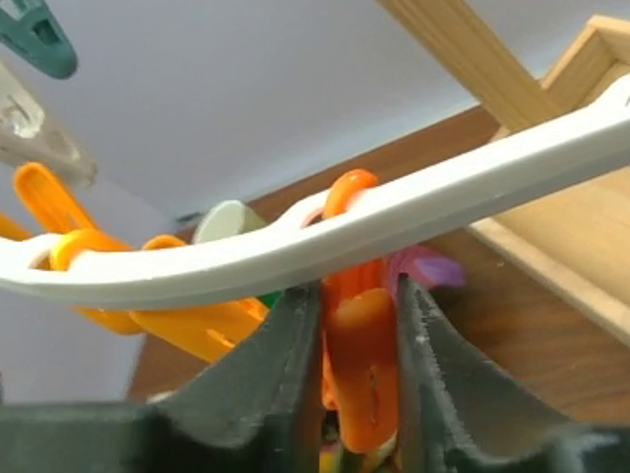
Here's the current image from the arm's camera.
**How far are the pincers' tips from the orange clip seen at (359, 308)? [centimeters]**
2.2

